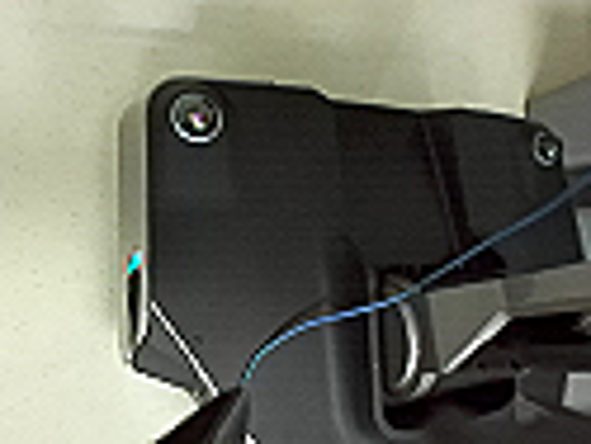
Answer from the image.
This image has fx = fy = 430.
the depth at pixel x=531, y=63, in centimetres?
I'd estimate 110 cm.
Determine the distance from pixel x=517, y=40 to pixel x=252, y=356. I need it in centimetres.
About 108 cm, straight-line.
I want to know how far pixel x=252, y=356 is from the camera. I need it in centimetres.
Roughly 44 cm.
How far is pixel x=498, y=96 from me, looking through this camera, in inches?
It's 41 in away.
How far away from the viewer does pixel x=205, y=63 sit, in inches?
31 in from the camera.
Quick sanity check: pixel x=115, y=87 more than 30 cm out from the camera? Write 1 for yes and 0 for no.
1
